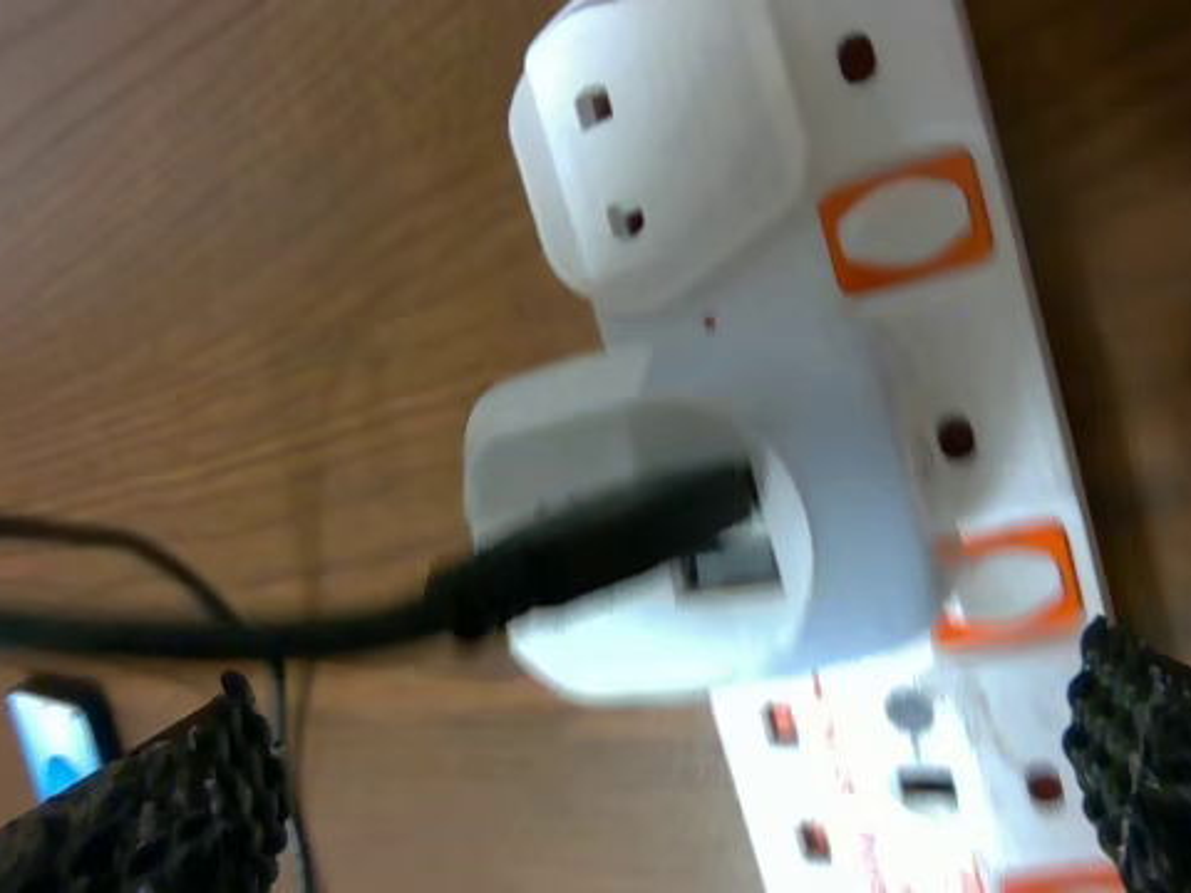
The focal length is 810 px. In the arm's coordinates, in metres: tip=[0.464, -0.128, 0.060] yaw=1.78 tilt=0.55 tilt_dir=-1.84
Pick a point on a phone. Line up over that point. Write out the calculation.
Phone: pixel (60, 710)
Spot straight below the gripper: (691, 691)
Offset right in the picture ≈ -0.313 m
Offset up in the picture ≈ -0.117 m
Picture right, in the arm's axes = (cos(yaw), sin(yaw)) = (cos(1.78), sin(1.78)) = (-0.208, 0.978)
Picture up, in the arm's axes = (-sin(yaw), cos(yaw)) = (-0.978, -0.208)
Move = offset right × picture right + offset up × picture up = -0.313 × (-0.208, 0.978) + (-0.117) × (-0.978, -0.208) = (0.180, -0.282) m
Goal = tip + move = (0.464, -0.128) + (0.180, -0.282) = (0.644, -0.410) m
Length of the move = √(0.180² + (-0.282)²) = 0.335 m
Lined up to begin with (within 0.02 m)? 0.335 ≥ 0.02, so no
